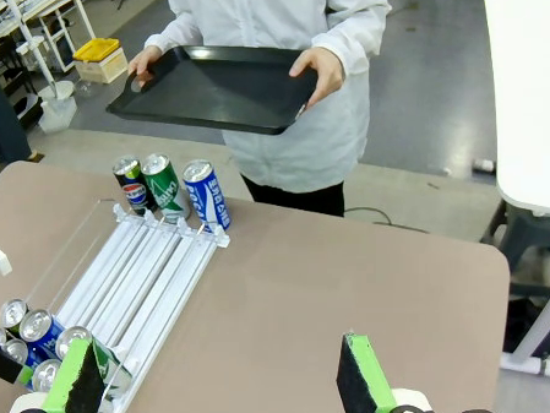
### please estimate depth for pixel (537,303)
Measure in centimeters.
145.0

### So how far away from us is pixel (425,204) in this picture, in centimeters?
186.4

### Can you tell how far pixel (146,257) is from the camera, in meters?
0.747

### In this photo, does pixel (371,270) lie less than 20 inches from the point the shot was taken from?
no

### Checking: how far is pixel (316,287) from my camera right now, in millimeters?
665

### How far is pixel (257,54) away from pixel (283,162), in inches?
10.2

